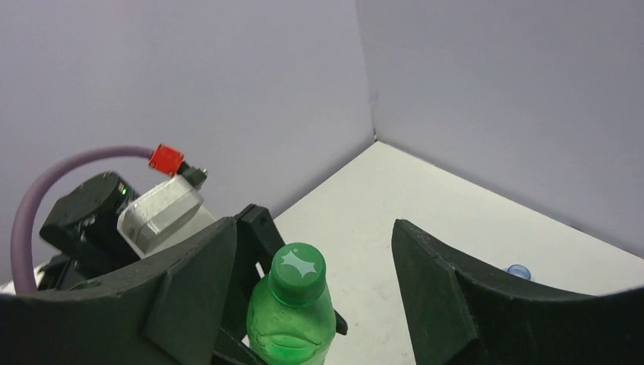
**Am I, at my fingertips, closer than 2.5 cm to the green cap seen at (298, 268)?**
no

**Under 4 cm from my fingertips to the green bottle seen at (292, 315)?**
no

